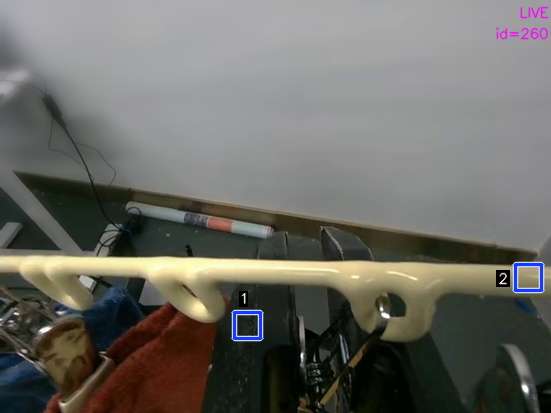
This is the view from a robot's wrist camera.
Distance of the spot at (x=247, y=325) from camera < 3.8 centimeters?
No.
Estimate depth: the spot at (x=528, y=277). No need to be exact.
That's 7 centimeters.
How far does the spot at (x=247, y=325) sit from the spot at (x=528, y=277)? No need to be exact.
I get 6 centimeters.
